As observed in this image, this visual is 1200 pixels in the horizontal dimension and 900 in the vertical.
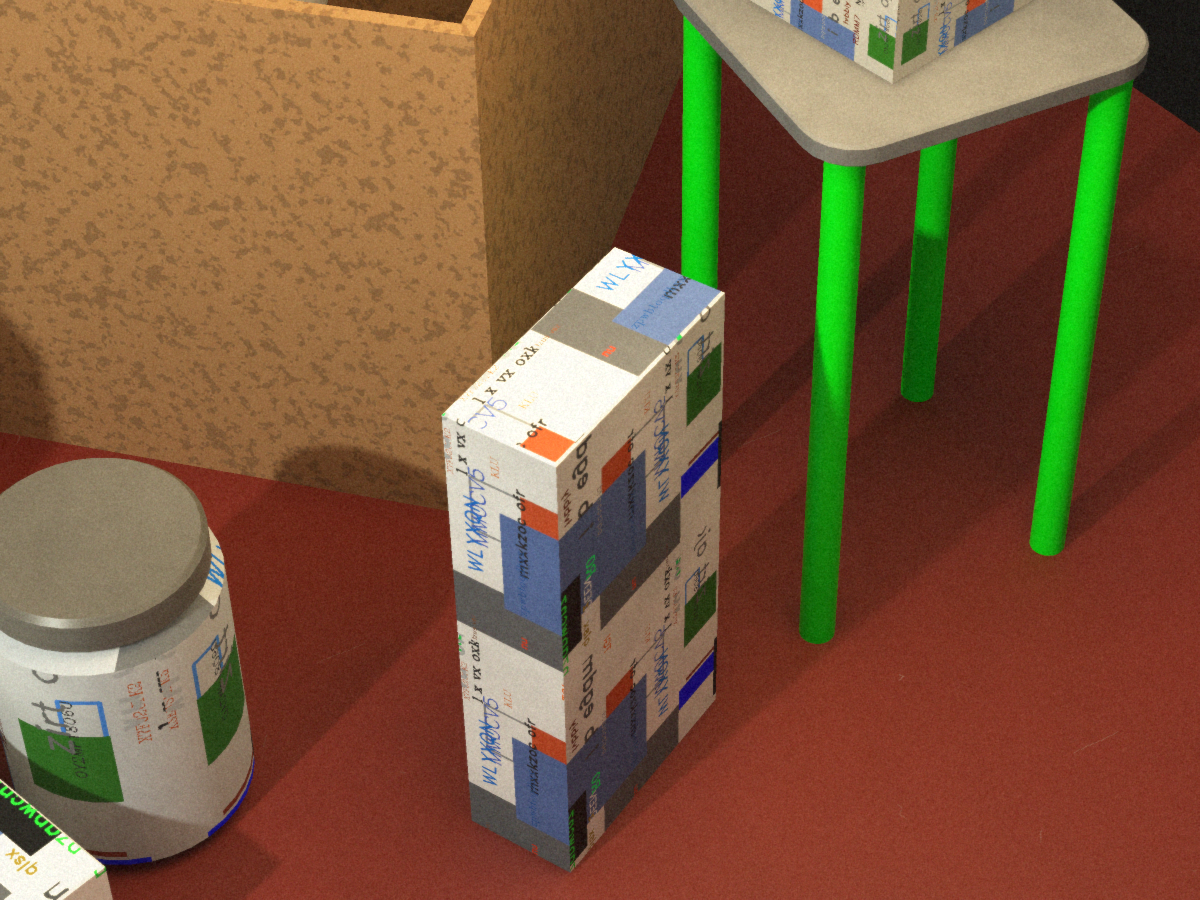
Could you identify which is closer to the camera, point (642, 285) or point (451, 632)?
point (642, 285)

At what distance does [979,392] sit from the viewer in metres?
1.075

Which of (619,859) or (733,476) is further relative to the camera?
(733,476)

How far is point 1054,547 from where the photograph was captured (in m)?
1.007

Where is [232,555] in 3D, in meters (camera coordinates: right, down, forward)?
(-0.137, 0.039, 1.016)

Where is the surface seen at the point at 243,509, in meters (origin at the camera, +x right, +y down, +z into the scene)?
(-0.135, 0.023, 1.033)

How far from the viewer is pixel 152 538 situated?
2.801 feet

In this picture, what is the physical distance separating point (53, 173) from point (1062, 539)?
389mm

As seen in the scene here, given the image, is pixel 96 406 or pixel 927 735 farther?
pixel 96 406

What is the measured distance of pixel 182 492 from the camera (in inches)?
34.19

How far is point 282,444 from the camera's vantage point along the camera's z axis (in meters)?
1.029

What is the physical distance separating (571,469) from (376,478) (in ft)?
0.836

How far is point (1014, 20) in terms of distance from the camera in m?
0.868

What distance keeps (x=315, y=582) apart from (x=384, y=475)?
0.051 meters

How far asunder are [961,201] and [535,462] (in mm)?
433

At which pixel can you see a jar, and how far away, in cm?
(119, 660), 84.1 cm

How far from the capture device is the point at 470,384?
3.222 ft

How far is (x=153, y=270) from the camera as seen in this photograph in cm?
98.4
